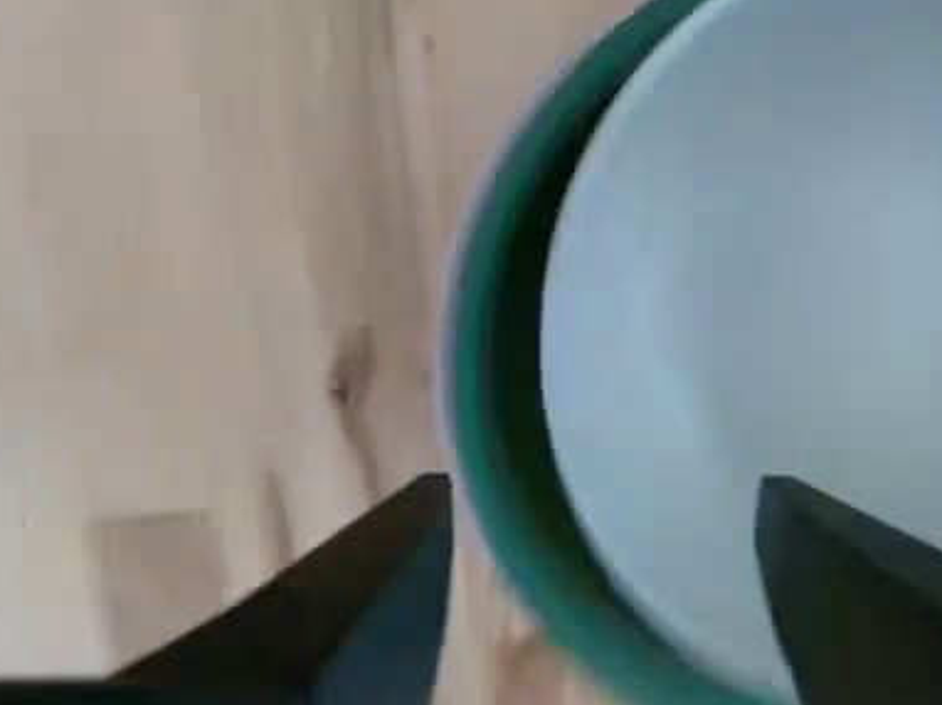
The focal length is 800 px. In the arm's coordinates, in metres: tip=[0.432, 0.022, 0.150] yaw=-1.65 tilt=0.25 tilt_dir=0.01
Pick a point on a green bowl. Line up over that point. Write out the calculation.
Green bowl: at (494, 415)
Going straight down, the gripper lands at: (578, 383)
Offset right in the image ≈ -0.020 m
Offset up in the image ≈ 0.004 m
Image right, in the arm's axes = (cos(yaw), sin(yaw)) = (cos(-1.65), sin(-1.65)) = (-0.079, -0.997)
Image up, in the arm's axes = (-sin(yaw), cos(yaw)) = (0.997, -0.079)
Move = offset right × image right + offset up × image up = -0.020 × (-0.079, -0.997) + 0.004 × (0.997, -0.079) = (0.006, 0.020) m
New position = tip + move = (0.432, 0.022) + (0.006, 0.020) = (0.438, 0.042) m
Length of the move = √(0.006² + 0.020²) = 0.021 m
Lined up before the move (within 0.02 m)? 0.021 ≥ 0.02, so no
